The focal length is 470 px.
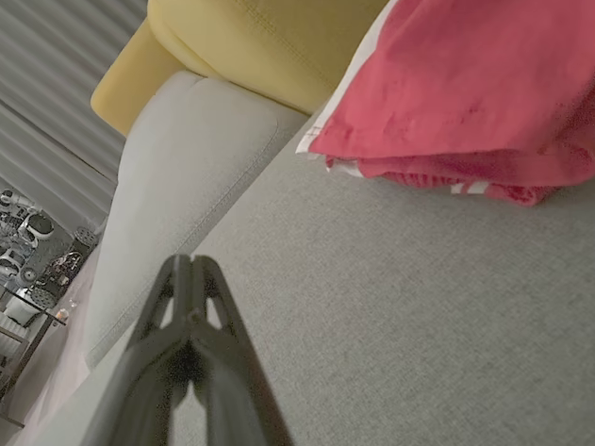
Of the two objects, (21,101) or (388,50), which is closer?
(388,50)

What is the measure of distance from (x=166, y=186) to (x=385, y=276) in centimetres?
68.3

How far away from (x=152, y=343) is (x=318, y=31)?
586 millimetres

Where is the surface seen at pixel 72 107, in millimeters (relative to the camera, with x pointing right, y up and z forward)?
(-1767, 926, 3432)

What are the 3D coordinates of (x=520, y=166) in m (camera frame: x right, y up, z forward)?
(0.088, 0.023, 0.214)

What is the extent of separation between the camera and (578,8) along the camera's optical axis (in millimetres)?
206

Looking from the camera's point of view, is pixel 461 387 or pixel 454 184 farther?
pixel 454 184

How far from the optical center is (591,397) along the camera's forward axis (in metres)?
0.17

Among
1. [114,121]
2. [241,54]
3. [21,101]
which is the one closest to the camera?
[241,54]

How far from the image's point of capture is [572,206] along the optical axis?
21.7cm

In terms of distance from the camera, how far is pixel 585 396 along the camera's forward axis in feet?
0.57

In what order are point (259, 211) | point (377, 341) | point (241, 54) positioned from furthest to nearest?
point (241, 54), point (259, 211), point (377, 341)

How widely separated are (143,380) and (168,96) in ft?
7.11

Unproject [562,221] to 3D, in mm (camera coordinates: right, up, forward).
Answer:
(105, 1, 216)

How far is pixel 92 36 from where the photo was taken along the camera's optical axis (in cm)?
331.6

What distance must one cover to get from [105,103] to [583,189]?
2945 millimetres

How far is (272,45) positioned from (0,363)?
3.52 m

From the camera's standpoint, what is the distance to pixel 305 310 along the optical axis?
0.28m

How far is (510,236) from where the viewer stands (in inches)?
8.95

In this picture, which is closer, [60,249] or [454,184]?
[454,184]

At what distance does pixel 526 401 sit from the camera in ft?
0.60

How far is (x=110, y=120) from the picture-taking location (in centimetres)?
280.9

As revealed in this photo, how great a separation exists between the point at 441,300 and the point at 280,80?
55.2cm
